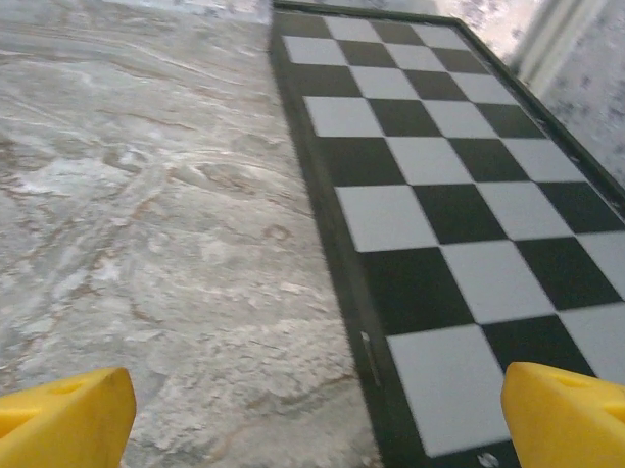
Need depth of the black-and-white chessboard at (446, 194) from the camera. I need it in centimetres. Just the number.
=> 20.5
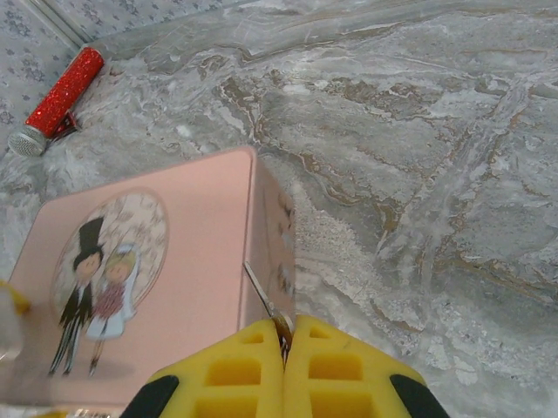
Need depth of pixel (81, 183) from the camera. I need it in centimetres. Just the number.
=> 48.4
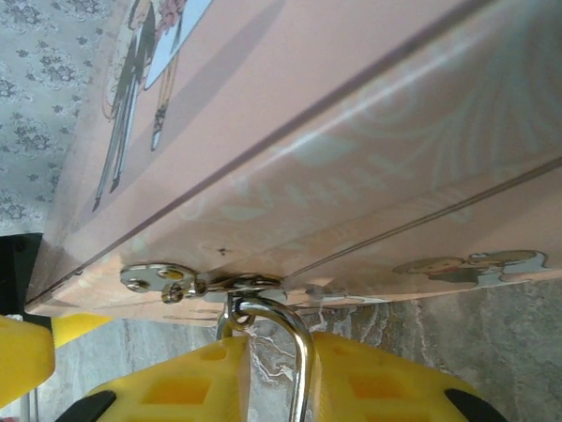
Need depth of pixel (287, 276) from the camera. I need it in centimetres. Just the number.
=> 8.3
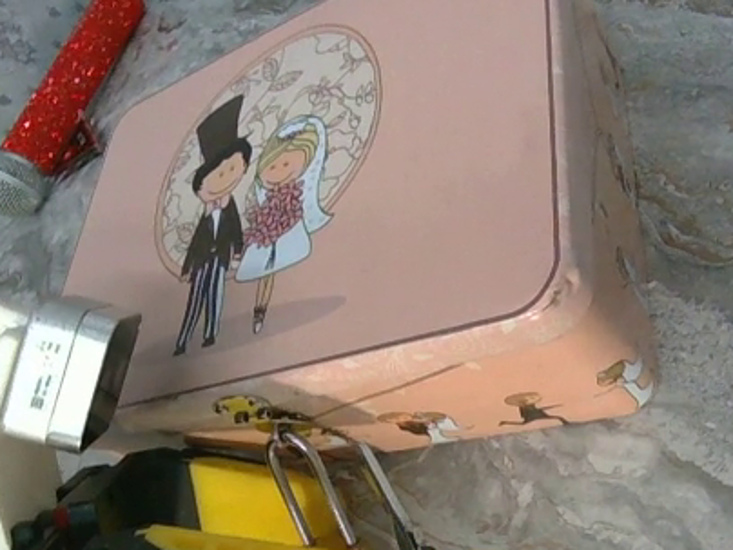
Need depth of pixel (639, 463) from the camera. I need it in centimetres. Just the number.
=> 22.4
